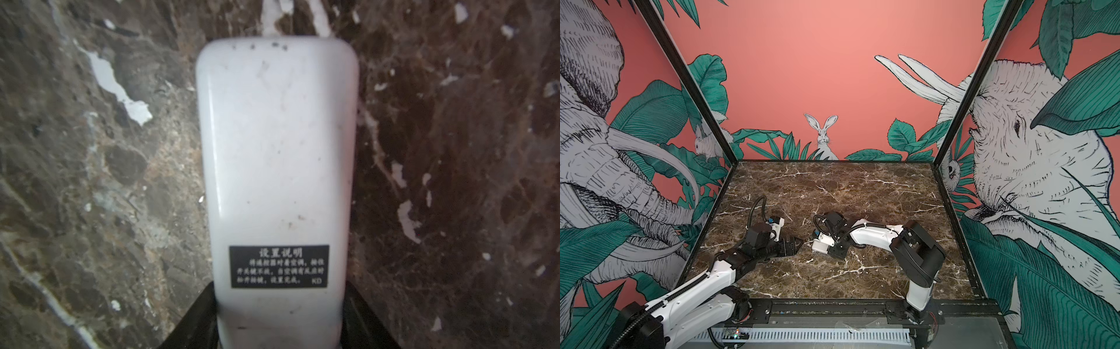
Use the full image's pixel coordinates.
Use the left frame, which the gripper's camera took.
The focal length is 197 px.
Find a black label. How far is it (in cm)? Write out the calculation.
Pixel: (279, 265)
Opposite edges: (230, 267), (327, 266)
Span in pixels = sqrt((327 - 230)^2 + (267 - 266)^2) = 97 px
Actual span: about 3.6 cm
Depth = focal length * actual span / span in pixels = 197 * 3.6 / 97 = 7.3 cm
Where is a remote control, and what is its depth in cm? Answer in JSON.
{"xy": [278, 152], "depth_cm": 6.4}
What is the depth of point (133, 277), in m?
0.096
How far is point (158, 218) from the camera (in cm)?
9.0
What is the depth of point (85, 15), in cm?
7.4
